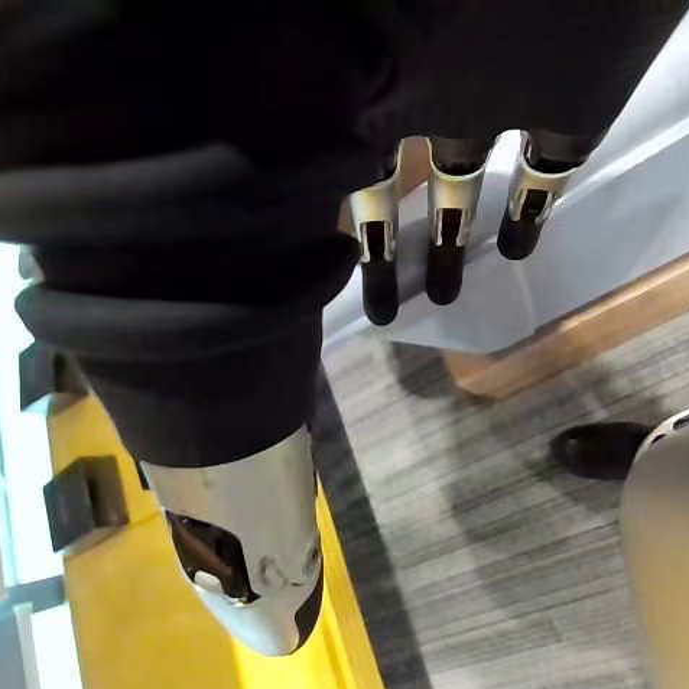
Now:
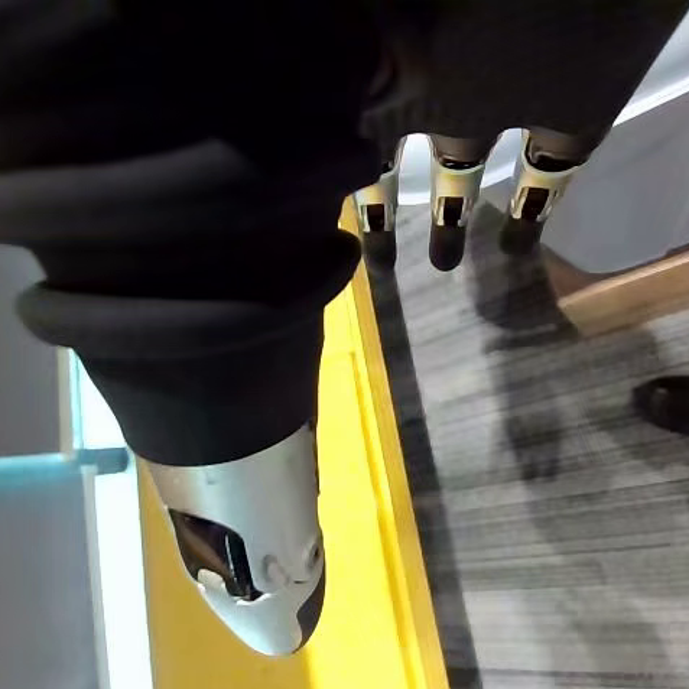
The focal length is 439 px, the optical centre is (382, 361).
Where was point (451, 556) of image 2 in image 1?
[412, 639]
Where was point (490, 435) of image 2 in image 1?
[431, 505]
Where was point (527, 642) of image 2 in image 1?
out of view
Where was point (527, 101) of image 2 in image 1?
on the gripper
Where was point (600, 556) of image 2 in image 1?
[550, 614]
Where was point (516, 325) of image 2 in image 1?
[437, 395]
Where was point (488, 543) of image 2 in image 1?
[446, 618]
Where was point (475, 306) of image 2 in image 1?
[399, 381]
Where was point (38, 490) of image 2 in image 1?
out of view
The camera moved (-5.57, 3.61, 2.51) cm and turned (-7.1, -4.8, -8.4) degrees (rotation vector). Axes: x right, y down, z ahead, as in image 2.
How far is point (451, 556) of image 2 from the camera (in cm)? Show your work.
Match in image 1: (412, 639)
Lens distortion: small
With the camera's turn undone = (412, 639) rotated by (7.1, 4.8, 8.4) degrees = (411, 573)
Disparity in x = 411 - 451 = -40 px
Pixels from centre = 411 - 382 = 29 px
Depth = (focal length · move right - pixels from centre · move ahead) / disparity = (439 · (-5.57) - 29 · 2.51) / (-40) = (-2445.23 - 72.79) / (-40) = -2518.02 / (-40) = 63.0 cm
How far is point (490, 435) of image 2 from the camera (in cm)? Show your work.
Match in image 1: (431, 505)
Lens distortion: small
With the camera's turn undone = (431, 505) rotated by (7.1, 4.8, 8.4) degrees = (449, 456)
Disparity in x = 449 - 490 = -41 px
Pixels from centre = 449 - 382 = 67 px
Depth = (focal length · move right - pixels from centre · move ahead) / disparity = (439 · (-5.57) - 67 · 2.51) / (-41) = (-2445.23 - 168.17) / (-41) = -2613.4 / (-41) = 63.7 cm
